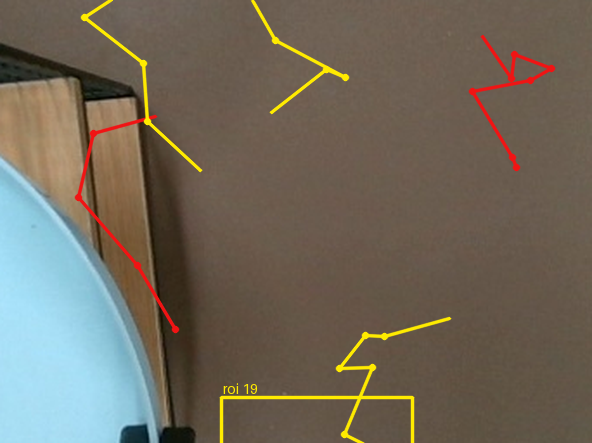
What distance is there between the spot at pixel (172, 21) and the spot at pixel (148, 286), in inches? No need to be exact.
7 inches.
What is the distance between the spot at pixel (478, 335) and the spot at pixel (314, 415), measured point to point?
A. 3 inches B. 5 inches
B
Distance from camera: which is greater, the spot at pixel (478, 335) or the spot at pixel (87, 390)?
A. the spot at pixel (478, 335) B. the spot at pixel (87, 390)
A
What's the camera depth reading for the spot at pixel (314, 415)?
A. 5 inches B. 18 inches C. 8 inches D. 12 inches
B
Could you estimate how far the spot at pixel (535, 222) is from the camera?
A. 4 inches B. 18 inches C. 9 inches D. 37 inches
B
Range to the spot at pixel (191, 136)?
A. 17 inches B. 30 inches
A
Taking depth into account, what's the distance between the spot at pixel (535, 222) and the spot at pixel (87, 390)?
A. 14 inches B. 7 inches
A
